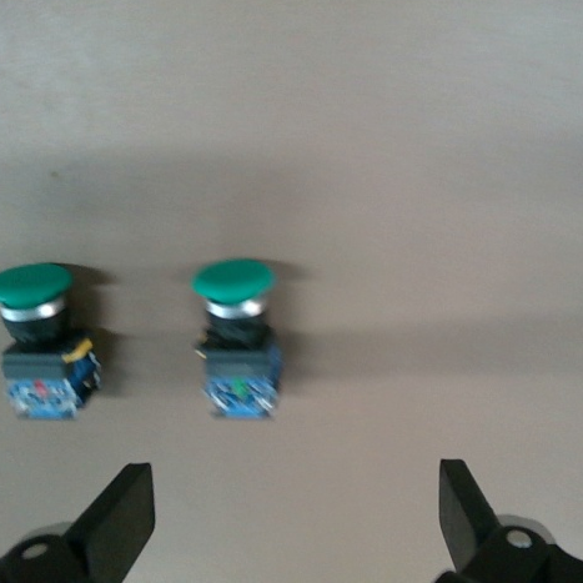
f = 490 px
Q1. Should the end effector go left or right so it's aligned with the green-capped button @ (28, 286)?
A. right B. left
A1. B.

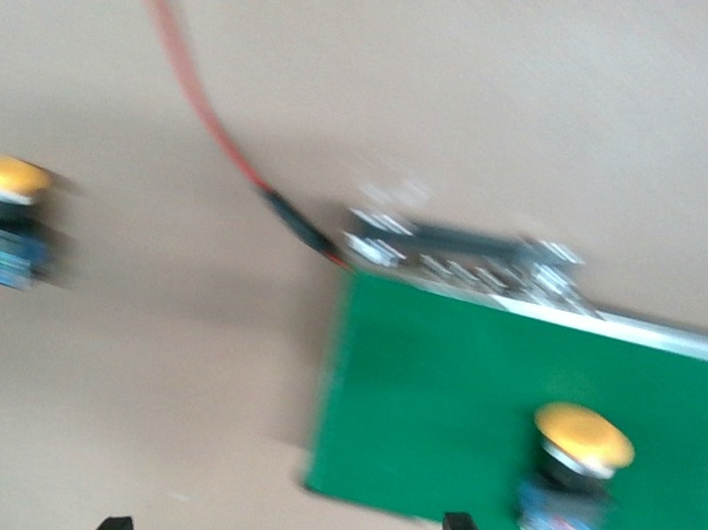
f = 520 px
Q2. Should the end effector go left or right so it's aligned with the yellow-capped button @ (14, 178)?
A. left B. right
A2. A.

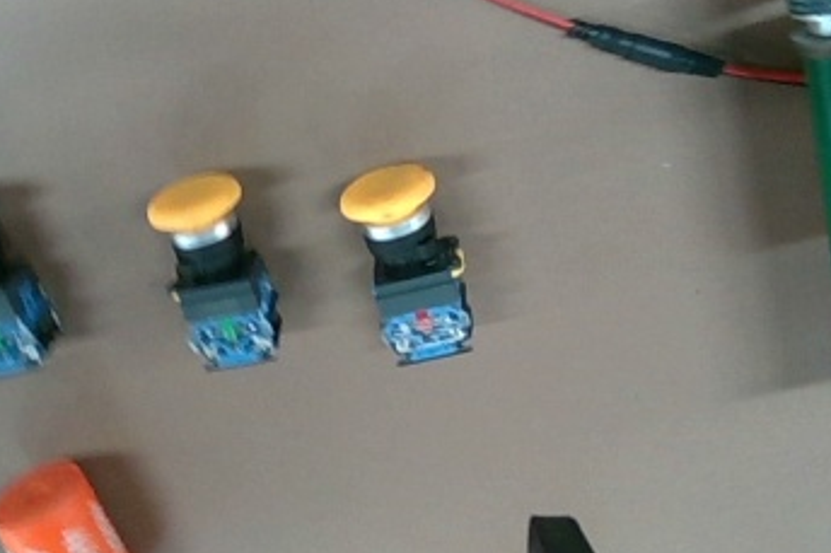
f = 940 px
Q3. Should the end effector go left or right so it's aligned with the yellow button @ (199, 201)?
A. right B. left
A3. B.

